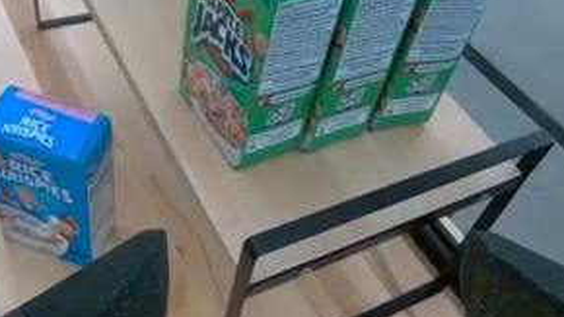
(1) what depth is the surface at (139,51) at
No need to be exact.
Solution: 40 centimetres
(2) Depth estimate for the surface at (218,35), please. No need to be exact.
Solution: 32 centimetres
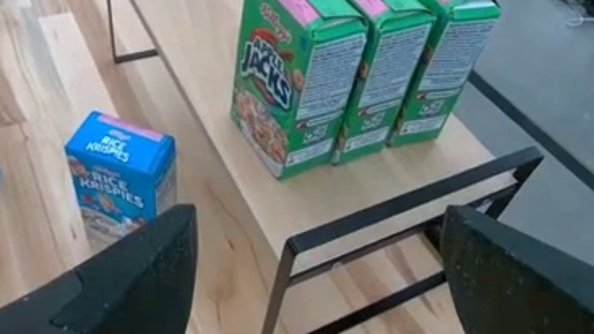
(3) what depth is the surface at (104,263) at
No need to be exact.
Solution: 8 centimetres
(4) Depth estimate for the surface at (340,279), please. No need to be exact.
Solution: 49 centimetres
